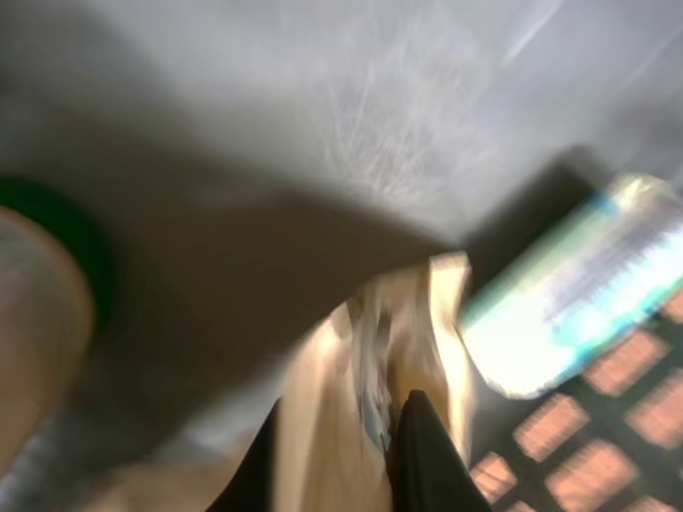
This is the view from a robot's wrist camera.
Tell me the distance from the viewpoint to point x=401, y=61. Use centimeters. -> Measured from the camera, point x=401, y=61 is 15cm away.
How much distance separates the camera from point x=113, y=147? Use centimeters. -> The z-distance from the camera to point x=113, y=147 is 15cm.
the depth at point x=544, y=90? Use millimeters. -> The estimated depth of point x=544, y=90 from the camera is 155mm.
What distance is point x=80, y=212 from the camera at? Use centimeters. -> Point x=80, y=212 has a depth from the camera of 15cm.
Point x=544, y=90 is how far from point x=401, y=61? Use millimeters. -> The straight-line distance between point x=401, y=61 and point x=544, y=90 is 50mm.
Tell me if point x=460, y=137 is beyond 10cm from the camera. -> Yes
